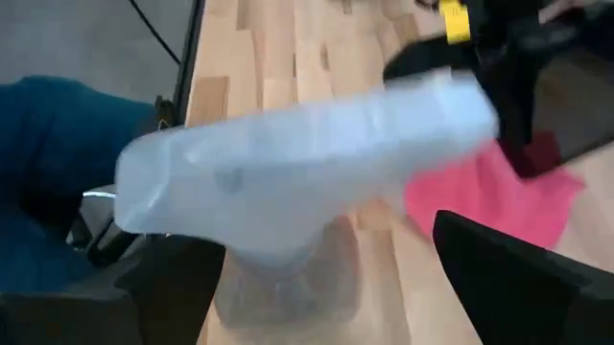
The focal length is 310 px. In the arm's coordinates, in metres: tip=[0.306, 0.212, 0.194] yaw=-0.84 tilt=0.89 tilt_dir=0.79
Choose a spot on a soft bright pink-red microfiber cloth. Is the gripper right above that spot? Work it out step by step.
Soft bright pink-red microfiber cloth: at (476, 188)
Spot straight below the gripper: (330, 303)
Offset right in the picture ≈ 0.158 m
Offset up in the picture ≈ 0.111 m
Picture right, in the arm's axes = (cos(yaw), sin(yaw)) = (cos(-0.84), sin(-0.84)) = (0.667, -0.745)
Picture up, in the arm's axes = (-sin(yaw), cos(yaw)) = (0.745, 0.667)
Move = offset right × picture right + offset up × picture up = 0.158 × (0.667, -0.745) + 0.111 × (0.745, 0.667) = (0.188, -0.044) m
Target = tip + move = (0.306, 0.212) + (0.188, -0.044) = (0.494, 0.168) m
Distance to move = √(0.188² + (-0.044)²) = 0.193 m
Lined up (within 0.02 m)? 0.193 ≥ 0.02, so no
